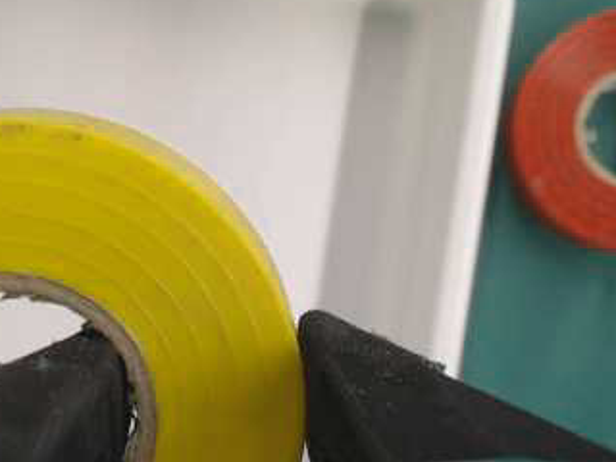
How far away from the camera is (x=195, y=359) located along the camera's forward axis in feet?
0.484

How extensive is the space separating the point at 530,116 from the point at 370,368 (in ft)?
0.885

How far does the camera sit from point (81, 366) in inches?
5.17

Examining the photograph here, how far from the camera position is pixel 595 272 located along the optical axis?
1.330 feet

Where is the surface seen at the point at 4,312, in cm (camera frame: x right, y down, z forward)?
(-9.8, 2.6, 38.8)

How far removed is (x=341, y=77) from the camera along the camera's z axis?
404 millimetres

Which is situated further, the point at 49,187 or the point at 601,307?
the point at 601,307

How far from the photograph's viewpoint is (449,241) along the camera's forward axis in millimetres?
364

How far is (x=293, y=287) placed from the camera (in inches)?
15.65

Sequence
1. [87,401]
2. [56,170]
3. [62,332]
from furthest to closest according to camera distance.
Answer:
[62,332] → [56,170] → [87,401]

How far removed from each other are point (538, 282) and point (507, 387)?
0.117 feet

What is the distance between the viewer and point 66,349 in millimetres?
140

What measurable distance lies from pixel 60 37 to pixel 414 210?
12.8 cm

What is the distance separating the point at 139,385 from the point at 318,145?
26.0 centimetres

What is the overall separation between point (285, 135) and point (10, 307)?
0.345ft

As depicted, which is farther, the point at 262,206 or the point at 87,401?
the point at 262,206

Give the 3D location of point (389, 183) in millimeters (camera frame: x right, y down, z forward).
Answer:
(26, -15, 401)

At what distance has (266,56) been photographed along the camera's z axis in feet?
1.322

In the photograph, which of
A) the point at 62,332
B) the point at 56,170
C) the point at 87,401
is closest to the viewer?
the point at 87,401

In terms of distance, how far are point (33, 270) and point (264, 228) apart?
0.840 ft

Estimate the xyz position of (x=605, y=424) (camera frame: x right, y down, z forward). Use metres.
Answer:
(0.096, 0.063, 0.402)

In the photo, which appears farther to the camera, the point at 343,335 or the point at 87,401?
the point at 343,335

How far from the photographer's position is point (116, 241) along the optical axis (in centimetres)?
14.4
